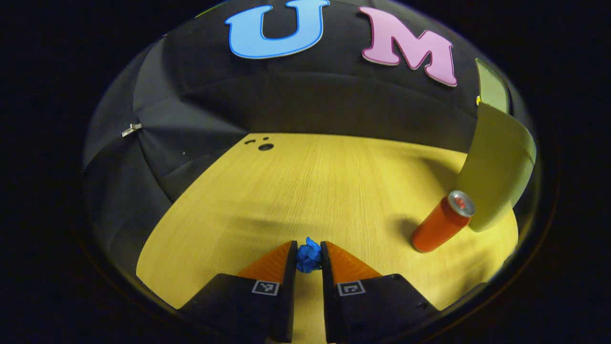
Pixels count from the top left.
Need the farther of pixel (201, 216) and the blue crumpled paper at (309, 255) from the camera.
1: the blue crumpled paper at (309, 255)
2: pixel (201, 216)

2

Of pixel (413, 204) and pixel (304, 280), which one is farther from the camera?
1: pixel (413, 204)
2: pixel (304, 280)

1

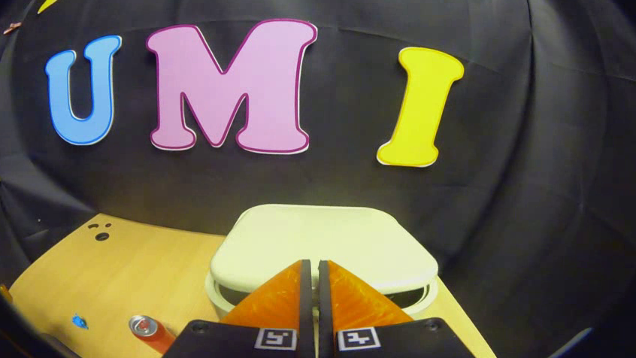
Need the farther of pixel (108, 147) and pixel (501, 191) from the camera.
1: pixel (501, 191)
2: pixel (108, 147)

1

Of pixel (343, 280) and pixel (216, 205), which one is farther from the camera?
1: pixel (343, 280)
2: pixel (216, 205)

2

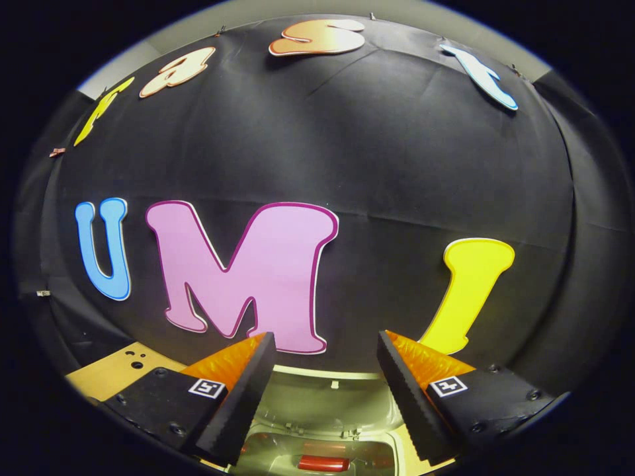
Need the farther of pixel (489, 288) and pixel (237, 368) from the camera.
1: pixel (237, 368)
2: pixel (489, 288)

2

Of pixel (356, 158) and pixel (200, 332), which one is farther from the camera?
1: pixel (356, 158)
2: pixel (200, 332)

2

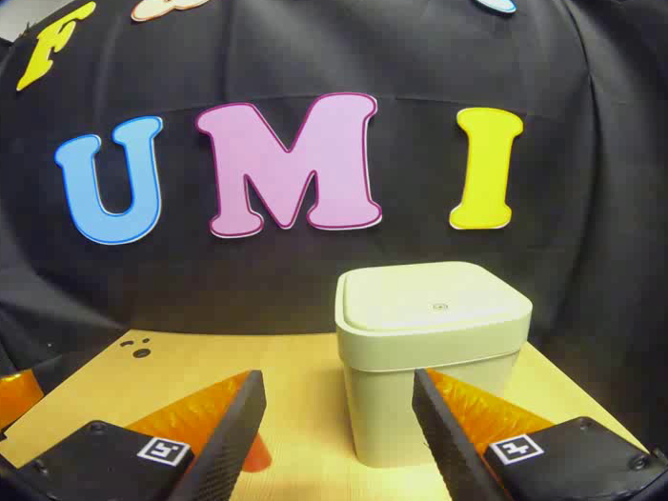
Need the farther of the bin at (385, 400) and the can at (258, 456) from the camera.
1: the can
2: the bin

1

